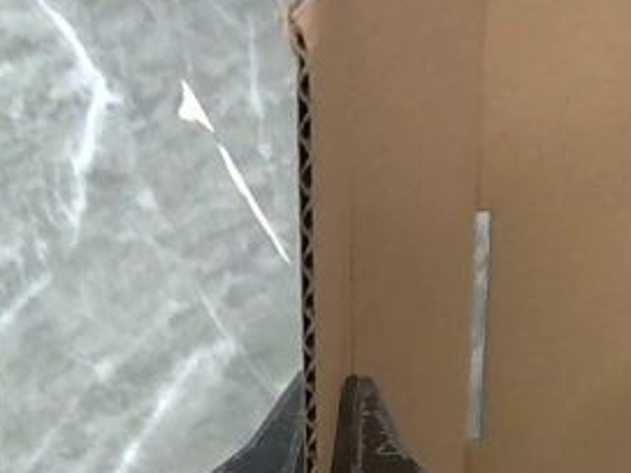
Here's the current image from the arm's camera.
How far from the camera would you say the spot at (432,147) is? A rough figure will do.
19 centimetres
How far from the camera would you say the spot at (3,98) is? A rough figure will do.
40 centimetres
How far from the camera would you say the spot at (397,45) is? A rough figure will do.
17 centimetres
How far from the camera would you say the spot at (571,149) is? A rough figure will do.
20 centimetres
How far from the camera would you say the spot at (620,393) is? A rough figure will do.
24 centimetres
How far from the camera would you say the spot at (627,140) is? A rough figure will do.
20 centimetres
